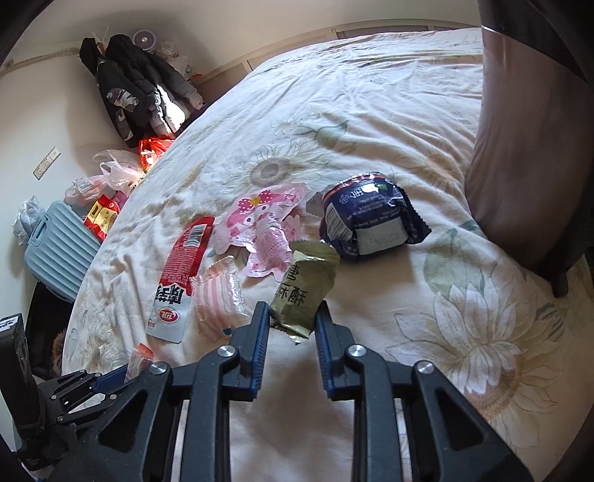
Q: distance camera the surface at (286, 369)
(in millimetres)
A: Maybe 129 mm.
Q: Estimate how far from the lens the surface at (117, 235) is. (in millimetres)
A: Maybe 376 mm.
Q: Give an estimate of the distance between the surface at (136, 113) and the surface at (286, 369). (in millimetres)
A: It's about 1745 mm.
